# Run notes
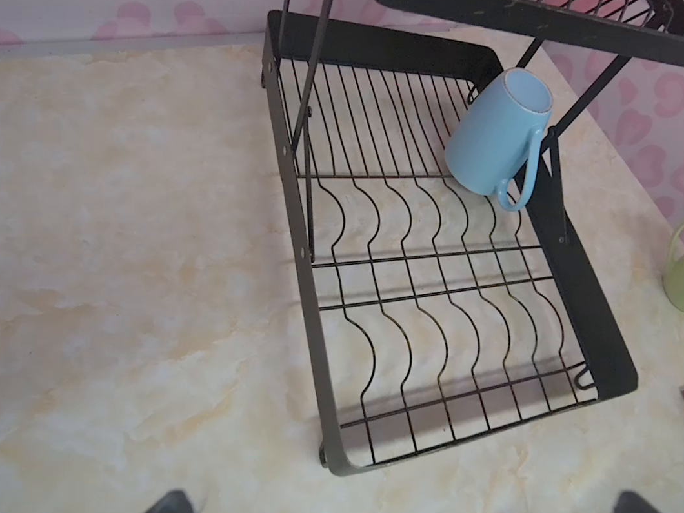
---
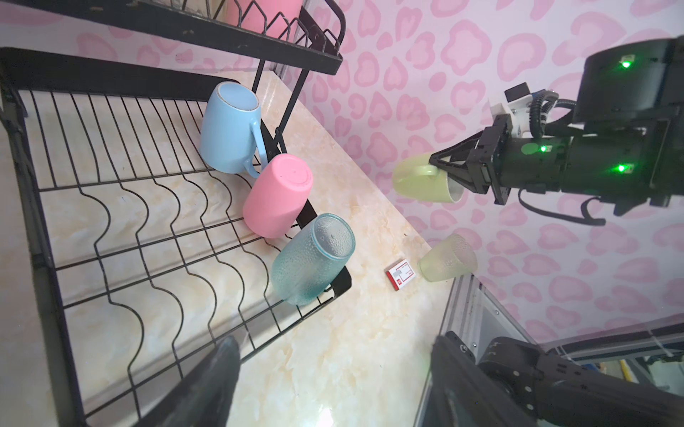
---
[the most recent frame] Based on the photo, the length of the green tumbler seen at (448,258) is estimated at four inches.
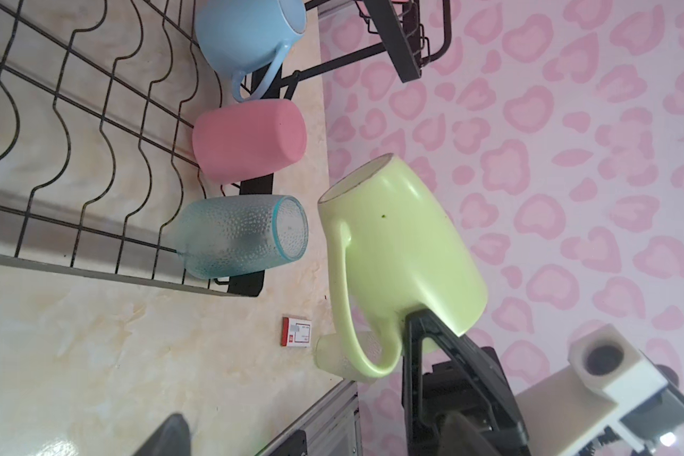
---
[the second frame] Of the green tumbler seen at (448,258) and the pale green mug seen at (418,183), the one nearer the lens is the pale green mug.
